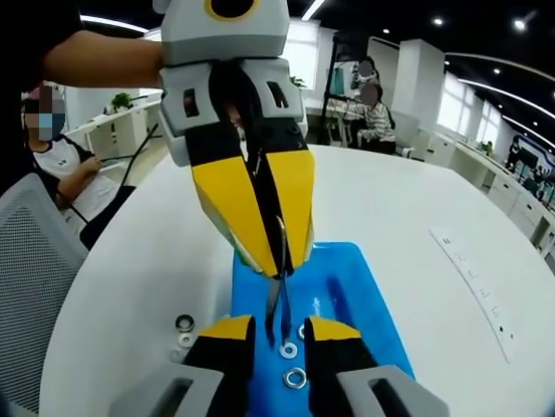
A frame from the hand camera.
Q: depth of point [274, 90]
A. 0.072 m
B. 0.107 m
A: B
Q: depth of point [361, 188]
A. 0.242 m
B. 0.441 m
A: B
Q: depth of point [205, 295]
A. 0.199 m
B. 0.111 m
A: A
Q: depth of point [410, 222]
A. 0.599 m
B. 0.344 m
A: B
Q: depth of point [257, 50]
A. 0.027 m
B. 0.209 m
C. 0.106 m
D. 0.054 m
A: C
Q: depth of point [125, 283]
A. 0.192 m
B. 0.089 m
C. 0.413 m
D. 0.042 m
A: A
